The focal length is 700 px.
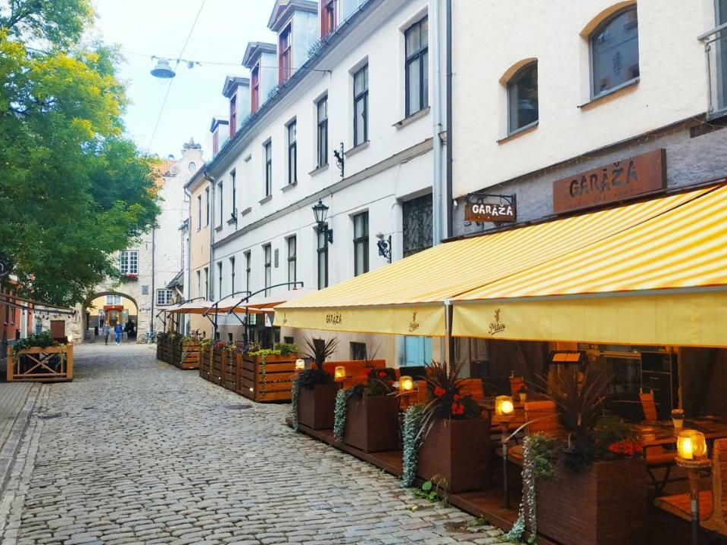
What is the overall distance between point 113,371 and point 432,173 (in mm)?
15146

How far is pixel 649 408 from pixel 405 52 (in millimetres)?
8822

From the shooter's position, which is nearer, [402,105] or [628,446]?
[628,446]

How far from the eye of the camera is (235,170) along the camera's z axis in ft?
85.7

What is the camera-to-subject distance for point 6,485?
7.43 m

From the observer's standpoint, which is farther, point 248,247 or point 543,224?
point 248,247

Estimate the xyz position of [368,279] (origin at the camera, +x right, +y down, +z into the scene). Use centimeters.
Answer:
(7, 11, 1061)

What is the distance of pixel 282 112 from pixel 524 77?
440 inches

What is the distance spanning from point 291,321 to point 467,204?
3.05 m

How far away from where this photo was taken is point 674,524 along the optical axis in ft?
18.1

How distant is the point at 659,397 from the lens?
29.1ft

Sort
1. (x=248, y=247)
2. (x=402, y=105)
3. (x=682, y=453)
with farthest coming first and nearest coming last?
(x=248, y=247) → (x=402, y=105) → (x=682, y=453)

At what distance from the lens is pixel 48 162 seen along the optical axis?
19.7m

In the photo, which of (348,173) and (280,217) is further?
(280,217)

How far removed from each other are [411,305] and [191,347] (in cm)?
1832

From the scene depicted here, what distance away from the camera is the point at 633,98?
8.11 m

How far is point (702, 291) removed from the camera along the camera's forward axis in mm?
3859

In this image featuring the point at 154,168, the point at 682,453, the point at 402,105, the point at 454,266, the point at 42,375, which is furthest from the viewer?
the point at 154,168

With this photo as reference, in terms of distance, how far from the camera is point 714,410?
314 inches

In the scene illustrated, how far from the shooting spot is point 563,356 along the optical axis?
32.6 feet

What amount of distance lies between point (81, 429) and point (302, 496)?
5.74 meters

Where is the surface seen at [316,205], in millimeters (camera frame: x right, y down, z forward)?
(-1090, -1566, 16312)

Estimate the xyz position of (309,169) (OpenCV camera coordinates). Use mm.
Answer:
(-1410, -2689, 18151)
